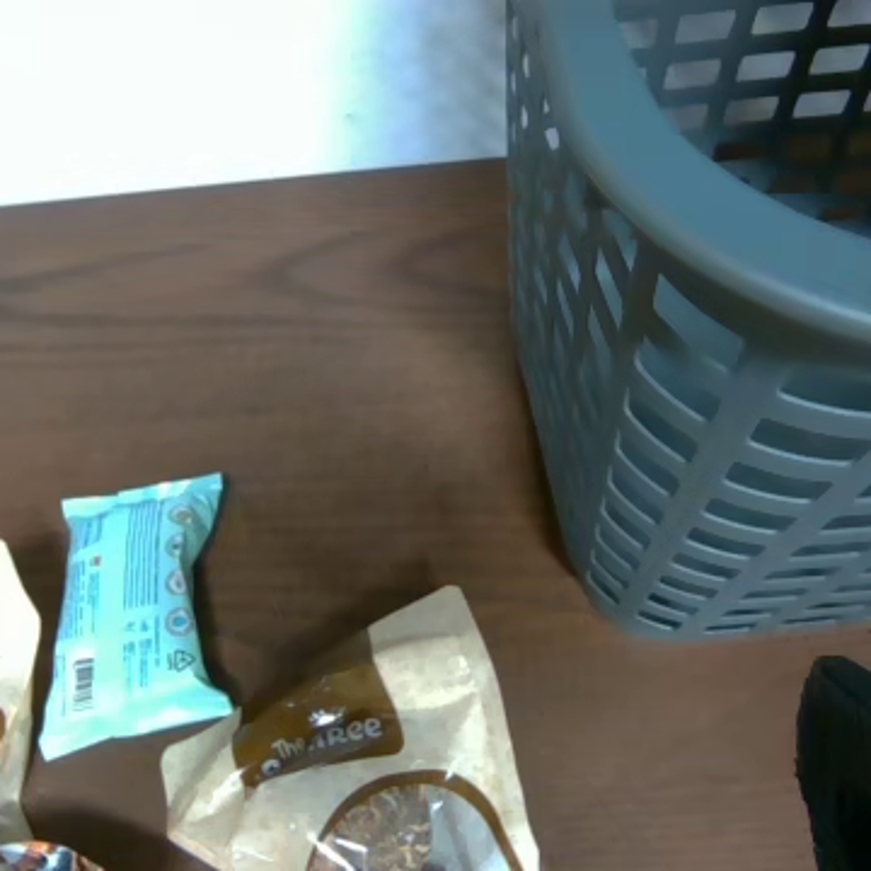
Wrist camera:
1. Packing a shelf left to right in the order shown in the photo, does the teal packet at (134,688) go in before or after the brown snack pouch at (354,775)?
before
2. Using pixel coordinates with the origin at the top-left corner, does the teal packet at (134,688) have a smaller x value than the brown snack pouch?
yes
